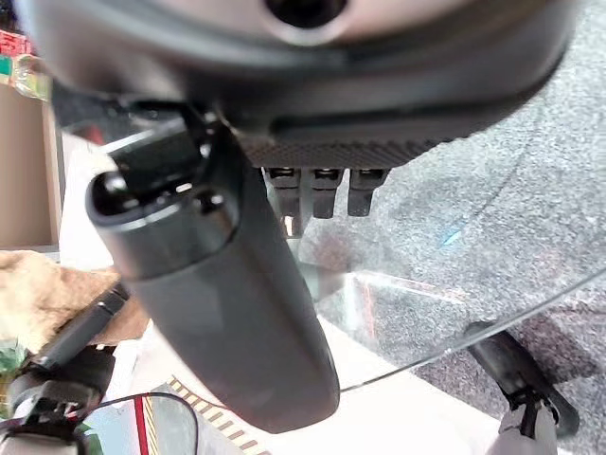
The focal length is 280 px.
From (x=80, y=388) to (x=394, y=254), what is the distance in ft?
1.666

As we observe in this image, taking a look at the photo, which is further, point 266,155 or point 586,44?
point 586,44

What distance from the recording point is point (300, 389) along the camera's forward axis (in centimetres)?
9.3

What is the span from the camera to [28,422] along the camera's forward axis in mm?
222

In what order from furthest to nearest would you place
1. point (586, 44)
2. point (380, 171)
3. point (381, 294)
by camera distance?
point (381, 294)
point (586, 44)
point (380, 171)

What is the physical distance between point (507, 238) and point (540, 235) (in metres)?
0.042

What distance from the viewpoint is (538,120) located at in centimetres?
42.1

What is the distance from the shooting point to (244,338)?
0.252ft

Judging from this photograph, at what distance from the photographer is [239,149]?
65 mm

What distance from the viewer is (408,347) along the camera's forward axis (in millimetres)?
567

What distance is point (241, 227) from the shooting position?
64 mm

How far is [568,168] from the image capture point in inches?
15.92

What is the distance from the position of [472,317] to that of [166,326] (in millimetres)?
551

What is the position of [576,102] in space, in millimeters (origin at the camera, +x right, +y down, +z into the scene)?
(384, -186, 391)

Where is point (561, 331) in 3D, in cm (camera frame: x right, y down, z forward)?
(39.9, 14.5, 43.1)

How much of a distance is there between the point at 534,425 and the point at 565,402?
133mm

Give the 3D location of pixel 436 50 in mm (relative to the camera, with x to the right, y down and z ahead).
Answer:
(22, -30, 46)

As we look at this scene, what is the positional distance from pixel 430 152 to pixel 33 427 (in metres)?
0.621

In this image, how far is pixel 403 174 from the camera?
0.553m

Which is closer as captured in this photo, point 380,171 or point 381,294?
point 380,171

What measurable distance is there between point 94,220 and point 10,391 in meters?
0.304

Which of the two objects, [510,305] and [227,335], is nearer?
[227,335]

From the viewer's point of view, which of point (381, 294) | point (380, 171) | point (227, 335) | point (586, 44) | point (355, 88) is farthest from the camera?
point (381, 294)
